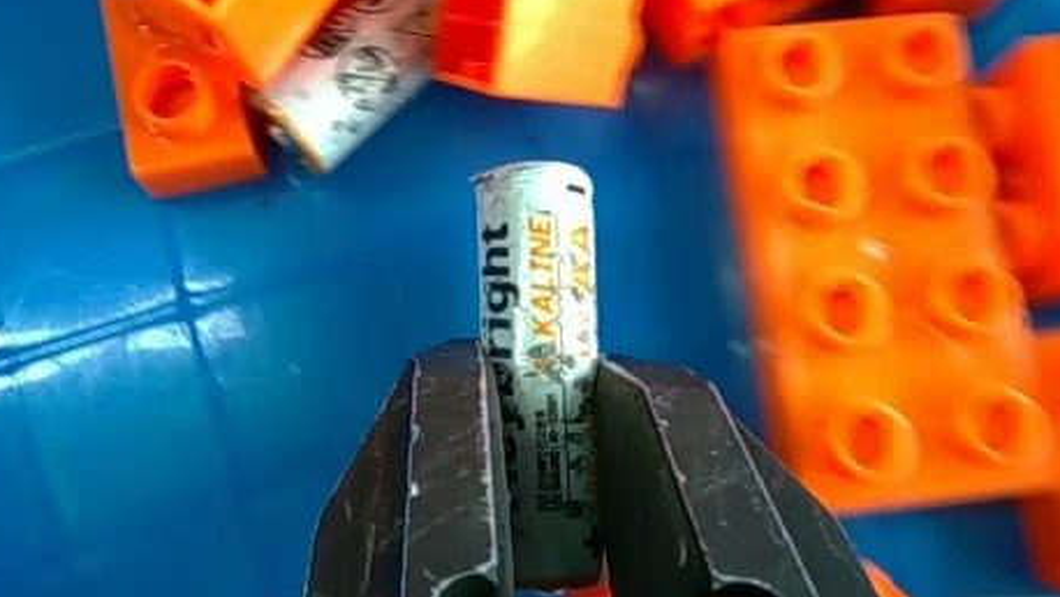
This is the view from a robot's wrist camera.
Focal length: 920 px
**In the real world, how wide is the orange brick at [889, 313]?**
30 mm.

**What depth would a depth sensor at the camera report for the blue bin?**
114 mm.

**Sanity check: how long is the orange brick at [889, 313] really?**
58 mm.

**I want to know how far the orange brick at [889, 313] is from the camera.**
103 mm.

